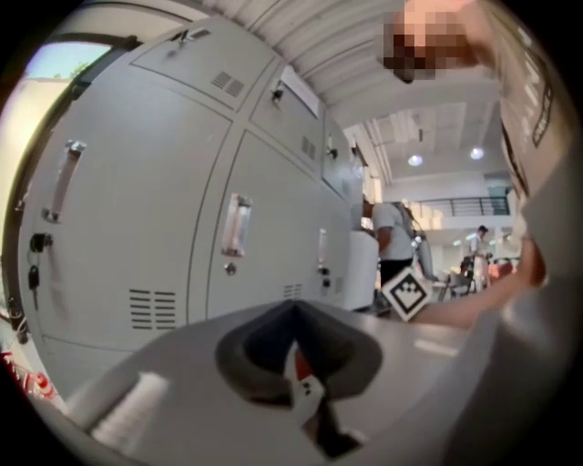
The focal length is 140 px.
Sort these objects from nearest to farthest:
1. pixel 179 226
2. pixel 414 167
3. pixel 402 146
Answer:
pixel 179 226, pixel 402 146, pixel 414 167

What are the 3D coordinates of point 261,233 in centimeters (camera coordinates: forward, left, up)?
(27.7, 6.3, -0.1)

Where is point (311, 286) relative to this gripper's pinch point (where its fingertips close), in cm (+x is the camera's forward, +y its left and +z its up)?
(29.4, -5.2, -11.1)

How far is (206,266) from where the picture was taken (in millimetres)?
195

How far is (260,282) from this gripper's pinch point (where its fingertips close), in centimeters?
18.4

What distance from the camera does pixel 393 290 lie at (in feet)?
0.604

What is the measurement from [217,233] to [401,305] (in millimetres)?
319

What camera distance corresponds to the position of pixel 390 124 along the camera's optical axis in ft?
10.435

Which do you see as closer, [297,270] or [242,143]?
[242,143]

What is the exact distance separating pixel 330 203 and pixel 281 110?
350 mm

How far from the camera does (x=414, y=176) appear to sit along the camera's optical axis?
4.602m

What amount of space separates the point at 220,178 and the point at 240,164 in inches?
2.03

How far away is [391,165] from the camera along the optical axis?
5151mm

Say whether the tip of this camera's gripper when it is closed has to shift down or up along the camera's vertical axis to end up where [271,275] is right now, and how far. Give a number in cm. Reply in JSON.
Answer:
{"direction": "down", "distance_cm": 4.0}

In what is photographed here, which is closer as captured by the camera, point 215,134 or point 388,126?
point 215,134

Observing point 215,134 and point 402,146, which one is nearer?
point 215,134

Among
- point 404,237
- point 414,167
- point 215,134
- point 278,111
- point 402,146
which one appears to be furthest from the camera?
point 414,167

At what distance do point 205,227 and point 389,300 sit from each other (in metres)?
0.317

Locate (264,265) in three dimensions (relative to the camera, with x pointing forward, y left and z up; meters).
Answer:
(0.280, 0.058, -0.068)

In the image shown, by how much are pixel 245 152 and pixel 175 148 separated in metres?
0.130

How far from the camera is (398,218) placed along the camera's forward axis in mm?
1160

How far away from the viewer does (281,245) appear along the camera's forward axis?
0.317 m

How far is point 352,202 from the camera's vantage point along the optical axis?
0.695 meters

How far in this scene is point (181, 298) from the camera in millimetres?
162

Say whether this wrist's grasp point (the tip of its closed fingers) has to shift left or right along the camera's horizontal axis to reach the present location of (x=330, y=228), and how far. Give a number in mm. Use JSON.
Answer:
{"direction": "right", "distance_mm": 130}

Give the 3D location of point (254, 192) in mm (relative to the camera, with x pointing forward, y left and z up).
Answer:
(265, 76, 81)

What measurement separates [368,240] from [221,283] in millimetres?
721
